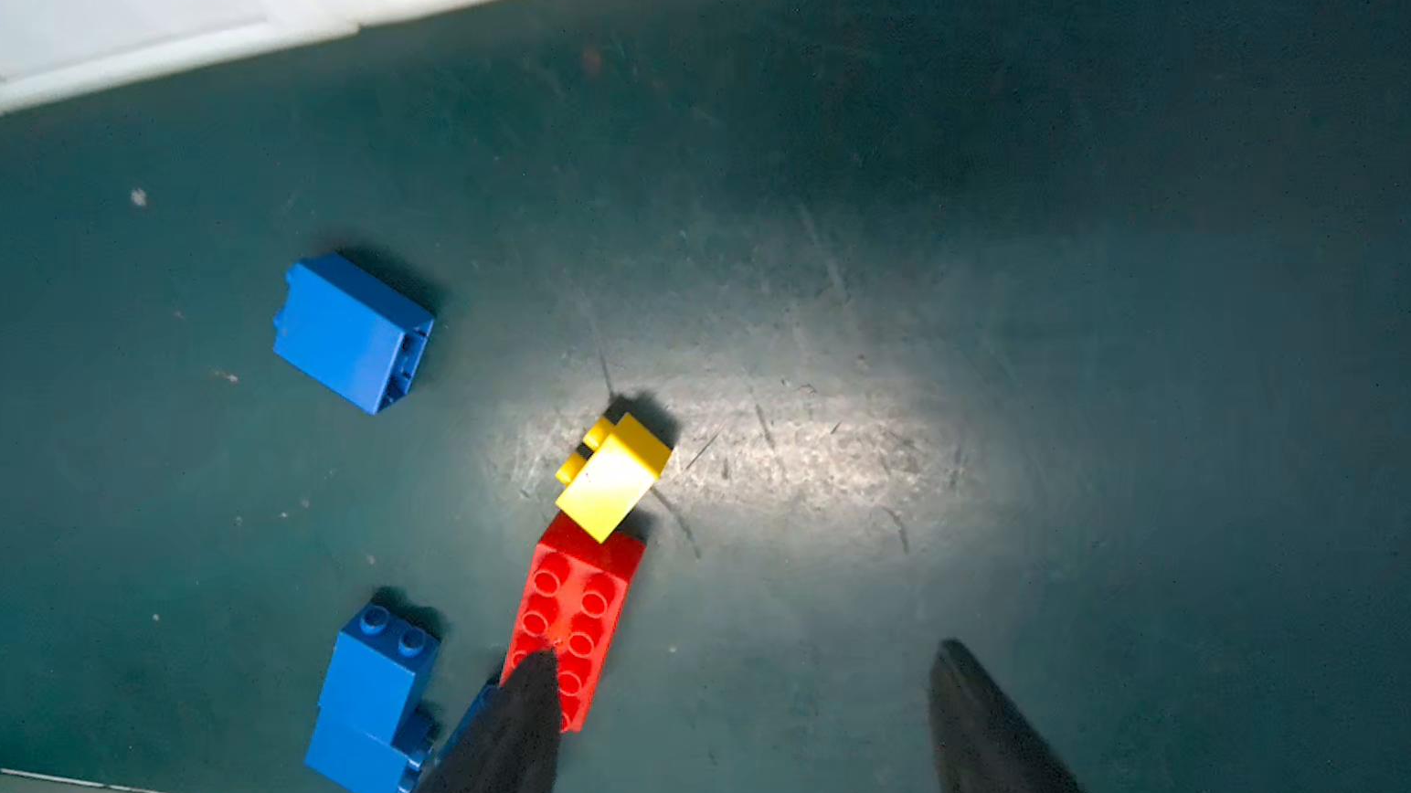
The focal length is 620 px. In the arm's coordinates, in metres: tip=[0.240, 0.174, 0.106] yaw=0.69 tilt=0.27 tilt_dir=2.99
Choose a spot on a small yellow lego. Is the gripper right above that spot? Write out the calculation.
Small yellow lego: pixel (608, 481)
Where the gripper would land: (778, 423)
Error right in the image: about -0.050 m
Error up in the image: about -0.015 m
Image right, in the arm's axes = (cos(yaw), sin(yaw)) = (cos(0.69), sin(0.69)) = (0.771, 0.637)
Image up, in the arm's axes = (-sin(yaw), cos(yaw)) = (-0.637, 0.771)
Move = error right * image right + error up * image up = -0.050 * (0.771, 0.637) + (-0.015) * (-0.637, 0.771) = (-0.029, -0.043) m
Target = tip + move = (0.240, 0.174) + (-0.029, -0.043) = (0.211, 0.131) m
Length of the move = sqrt((-0.029)^2 + (-0.043)^2) = 0.052 m
Lined up (within 0.02 m)? 0.052 >= 0.02, so no
